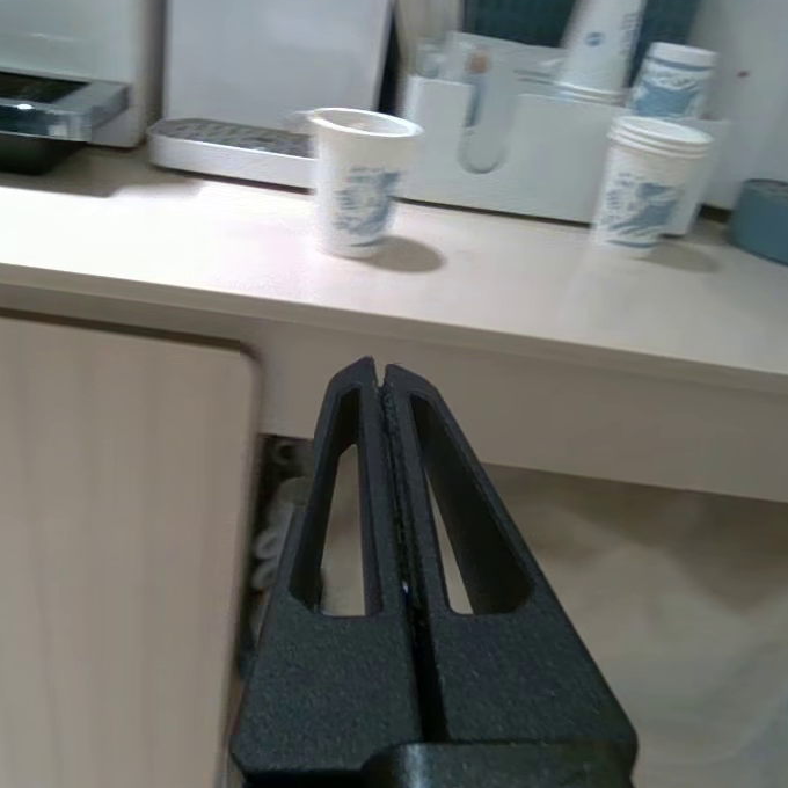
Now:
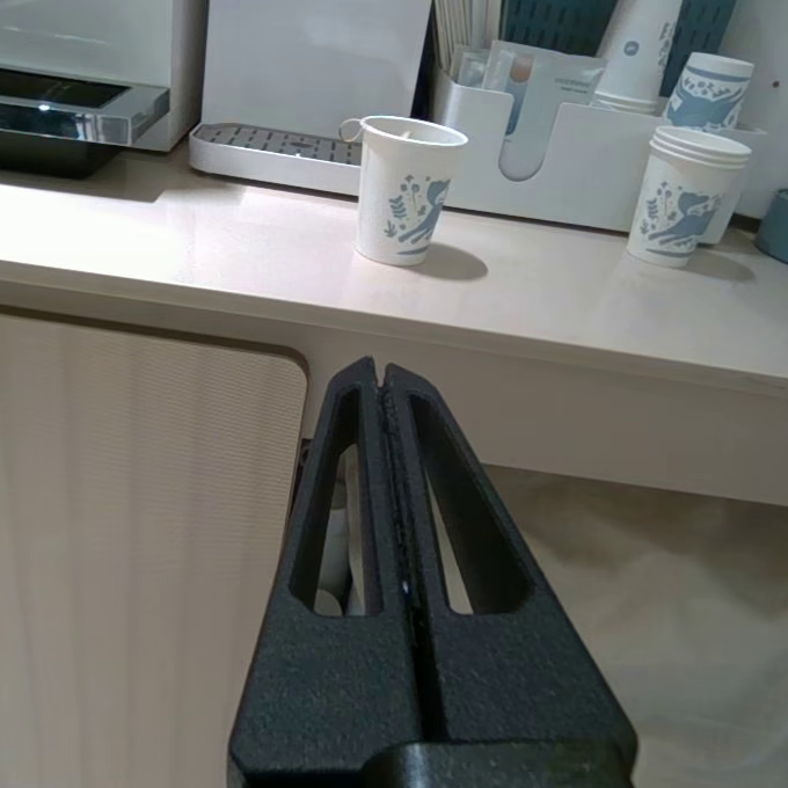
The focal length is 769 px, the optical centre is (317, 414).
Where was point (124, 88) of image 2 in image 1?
[83, 84]
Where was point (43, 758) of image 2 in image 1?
[15, 755]
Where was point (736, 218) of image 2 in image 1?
[704, 209]
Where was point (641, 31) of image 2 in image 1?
[604, 22]
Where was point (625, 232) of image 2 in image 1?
[587, 223]
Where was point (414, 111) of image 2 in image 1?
[378, 105]
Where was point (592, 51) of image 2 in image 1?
[554, 42]
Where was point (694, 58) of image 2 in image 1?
[655, 48]
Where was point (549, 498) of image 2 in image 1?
[522, 493]
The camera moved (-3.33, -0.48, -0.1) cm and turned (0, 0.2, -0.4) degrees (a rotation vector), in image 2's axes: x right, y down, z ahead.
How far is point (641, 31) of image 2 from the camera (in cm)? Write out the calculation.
Match in image 1: (604, 22)
Lens distortion: small
With the camera's turn undone = (604, 22) rotated by (0, -0.2, 0.4) degrees = (604, 25)
Shift in x = 604 - 641 = -37 px
Pixels from centre = 604 - 317 = 287 px
Depth = (focal length * move right - pixels from centre * move ahead) / shift = (769 * (-3.33) - 287 * (-0.1)) / (-37) = (-2560.77 - (-28.7)) / (-37) = -2532.07 / (-37) = 68.4 cm
